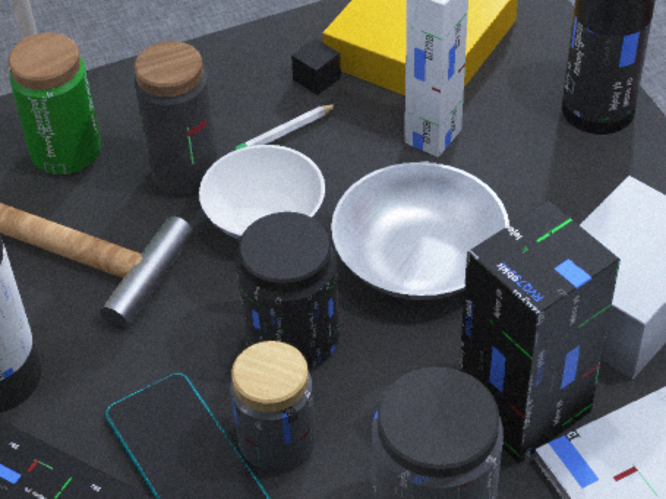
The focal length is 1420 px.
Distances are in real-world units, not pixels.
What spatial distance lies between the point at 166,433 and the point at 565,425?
0.308 meters

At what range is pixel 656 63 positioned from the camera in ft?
8.260

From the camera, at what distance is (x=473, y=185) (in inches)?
48.44

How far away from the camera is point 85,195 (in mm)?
1282

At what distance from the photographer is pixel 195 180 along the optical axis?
4.139 feet

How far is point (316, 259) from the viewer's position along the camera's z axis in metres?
1.072

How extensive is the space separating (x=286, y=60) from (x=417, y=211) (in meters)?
0.240

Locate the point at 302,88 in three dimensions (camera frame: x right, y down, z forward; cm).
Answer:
(-2.9, -15.4, 136.5)

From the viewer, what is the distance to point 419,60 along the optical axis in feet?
4.021

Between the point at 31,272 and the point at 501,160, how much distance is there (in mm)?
431

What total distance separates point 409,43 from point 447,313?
234 millimetres

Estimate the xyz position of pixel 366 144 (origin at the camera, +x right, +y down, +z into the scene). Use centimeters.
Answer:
(3.1, -9.7, 131.4)

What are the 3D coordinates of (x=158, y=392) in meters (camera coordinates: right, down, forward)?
(-0.138, 0.114, 1.129)

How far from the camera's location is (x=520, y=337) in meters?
0.982

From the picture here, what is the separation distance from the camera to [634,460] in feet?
3.511

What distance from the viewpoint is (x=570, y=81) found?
1292mm

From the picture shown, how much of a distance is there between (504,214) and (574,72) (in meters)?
0.166
